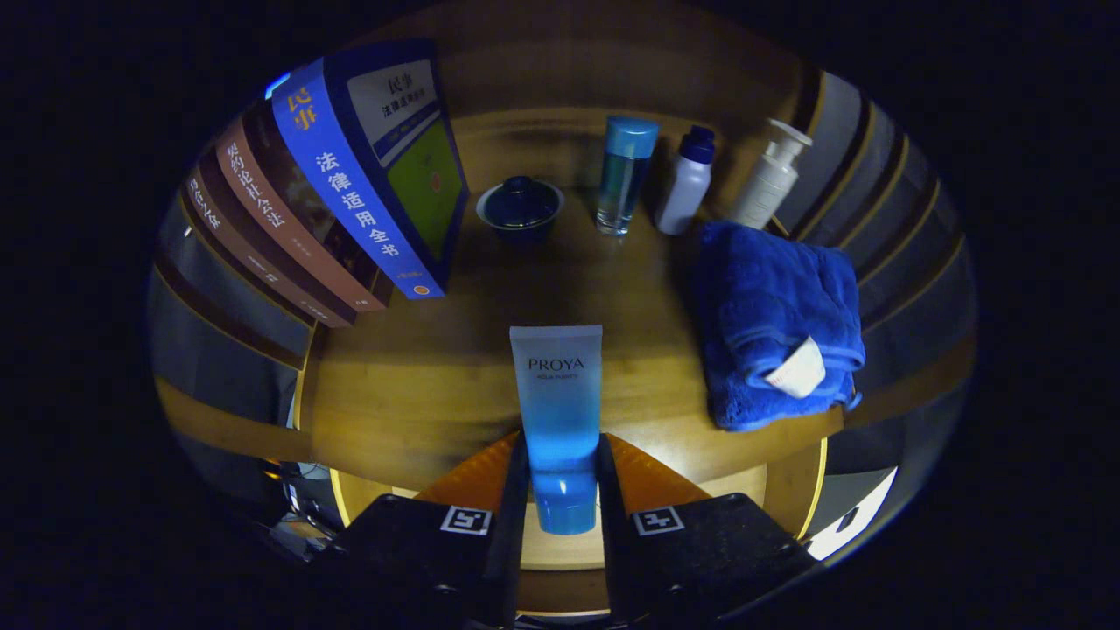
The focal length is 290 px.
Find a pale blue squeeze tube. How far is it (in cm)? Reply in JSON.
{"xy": [558, 411], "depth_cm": 12.1}
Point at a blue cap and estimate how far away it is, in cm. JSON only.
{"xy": [698, 146], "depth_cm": 16.8}
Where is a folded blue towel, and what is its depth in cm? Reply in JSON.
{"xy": [774, 319], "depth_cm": 15.9}
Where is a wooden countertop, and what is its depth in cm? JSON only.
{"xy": [420, 394], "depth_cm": 21.2}
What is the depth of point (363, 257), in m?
0.200
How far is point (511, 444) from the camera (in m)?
0.132
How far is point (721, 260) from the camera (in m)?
0.193
